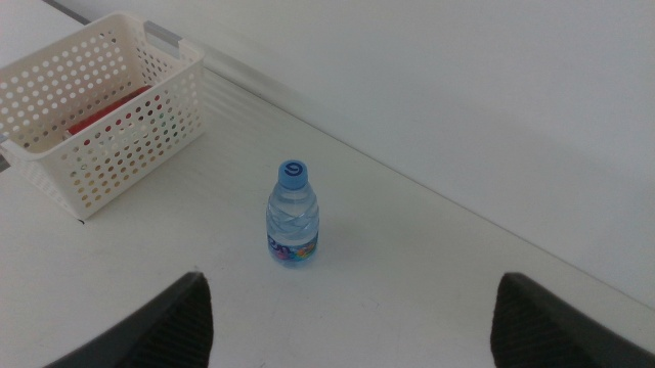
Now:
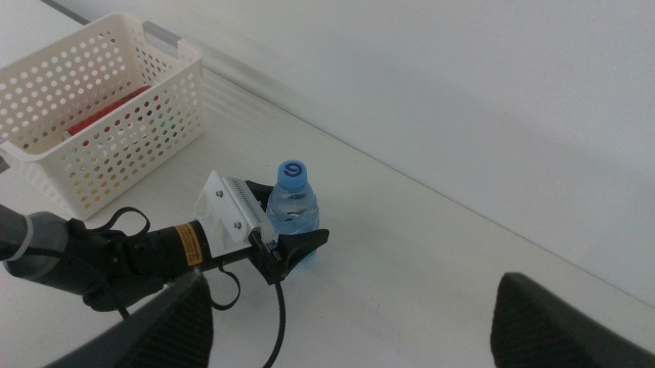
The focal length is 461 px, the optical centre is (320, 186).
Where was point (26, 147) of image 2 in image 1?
[26, 146]
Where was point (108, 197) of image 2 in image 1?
[109, 196]
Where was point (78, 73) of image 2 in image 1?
[79, 72]
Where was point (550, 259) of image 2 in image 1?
[549, 260]
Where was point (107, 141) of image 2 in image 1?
[108, 140]
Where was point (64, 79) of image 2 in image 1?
[65, 78]
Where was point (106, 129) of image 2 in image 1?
[107, 128]
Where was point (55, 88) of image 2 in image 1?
[56, 87]
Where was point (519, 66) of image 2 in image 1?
[519, 68]
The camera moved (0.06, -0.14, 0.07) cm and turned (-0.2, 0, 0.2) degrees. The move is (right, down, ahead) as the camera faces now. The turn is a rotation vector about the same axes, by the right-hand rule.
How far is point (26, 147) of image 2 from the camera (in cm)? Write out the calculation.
Match in image 1: (26, 146)
Lens distortion: small
Without the rotation = (26, 146) rotated by (0.2, 0, -0.2) degrees = (26, 145)
Disparity in y = 145 − 147 = -2 px, too small to triangulate
Estimated depth ≈ 67.8 cm
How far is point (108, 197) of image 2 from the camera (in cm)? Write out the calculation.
Match in image 1: (109, 196)
Lens distortion: small
Without the rotation = (109, 196) rotated by (0.2, 0, -0.2) degrees = (109, 195)
Disparity in y = 195 − 197 = -2 px, too small to triangulate
Estimated depth ≈ 63.9 cm
